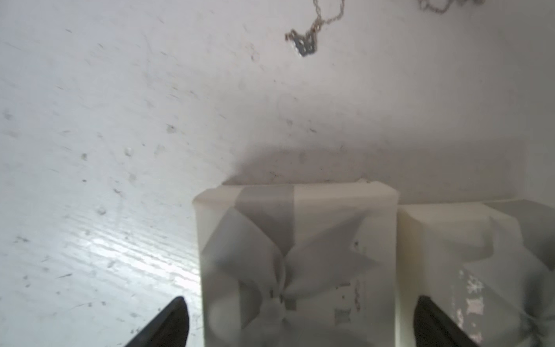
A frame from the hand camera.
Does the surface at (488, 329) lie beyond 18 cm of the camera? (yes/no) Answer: no
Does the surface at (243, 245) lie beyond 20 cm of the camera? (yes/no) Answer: no
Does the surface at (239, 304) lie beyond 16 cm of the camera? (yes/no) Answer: no
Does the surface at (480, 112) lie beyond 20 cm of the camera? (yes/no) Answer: no
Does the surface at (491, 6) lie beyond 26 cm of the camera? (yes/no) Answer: no
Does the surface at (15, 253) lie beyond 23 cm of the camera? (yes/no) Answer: no
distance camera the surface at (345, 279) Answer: Estimated at 9.5 cm.
